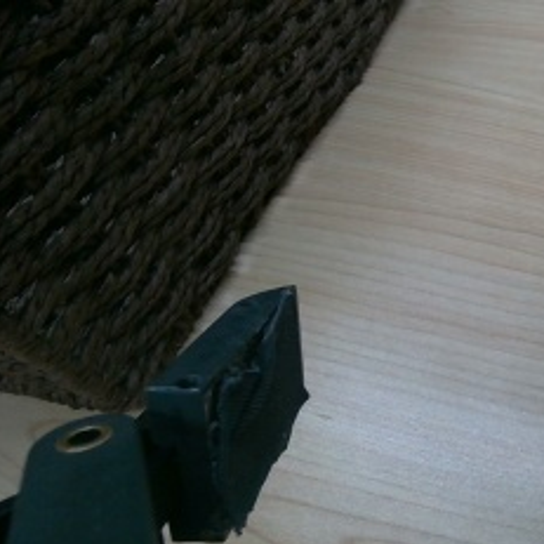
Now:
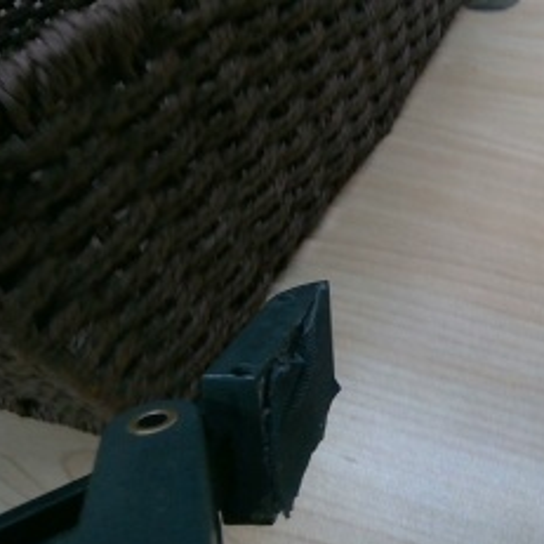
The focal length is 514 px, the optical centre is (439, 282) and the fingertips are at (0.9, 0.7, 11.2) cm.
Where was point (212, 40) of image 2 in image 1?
out of view
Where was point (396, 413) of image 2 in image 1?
[372, 368]
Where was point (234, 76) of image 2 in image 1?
[173, 13]
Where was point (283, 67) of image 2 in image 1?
[231, 6]
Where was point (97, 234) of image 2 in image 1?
[27, 187]
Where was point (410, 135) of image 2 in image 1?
[382, 84]
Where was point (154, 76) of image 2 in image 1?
[73, 7]
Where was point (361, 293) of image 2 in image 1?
[333, 248]
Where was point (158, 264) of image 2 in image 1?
[105, 221]
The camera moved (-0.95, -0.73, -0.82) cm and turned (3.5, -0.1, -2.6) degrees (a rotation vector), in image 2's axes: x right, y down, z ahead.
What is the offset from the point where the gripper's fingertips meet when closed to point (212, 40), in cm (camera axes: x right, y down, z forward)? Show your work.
In image 1: out of view, so can't triangulate
Depth ≈ 15.1 cm
Right of the camera = (x - centre x) × depth / focal length = (212 - 439) × 15.1 / 514 = -6.7 cm
Down from the camera = (y - centre y) × depth / focal length = (40 - 282) × 15.1 / 514 = -7.1 cm
Offset = (right, down, depth) - fingertips = (-6.7, -7.1, 15.1) - (0.9, 0.7, 11.2) = (-7.6, -7.8, 3.9) cm
Between the fingers? no
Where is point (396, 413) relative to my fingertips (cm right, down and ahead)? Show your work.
In image 1: (372, 368)
Lens distortion: small
Corrected for the turn = (372, 368) rotated by (-3.5, 0.1, 2.6) degrees = (368, 397)
Parallax in x = 368 - 396 = -28 px
Pixels from centre = 368 - 439 = -71 px
Depth = (focal length × move right - pixels from centre × move ahead) / parallax = (514 × (-0.95) - (-71) × (-0.82)) / (-28) = (-488.3 - 58.22) / (-28) = -546.52 / (-28) = 19.5 cm
Right of the camera = (x - centre x) × depth / focal length = (396 - 439) × 19.5 / 514 = -1.6 cm
Down from the camera = (y - centre y) × depth / focal length = (413 - 282) × 19.5 / 514 = 5.0 cm
Offset = (right, down, depth) - fingertips = (-1.6, 5.0, 19.5) - (0.9, 0.7, 11.2) = (-2.5, 4.3, 8.3) cm
Between the fingers? no
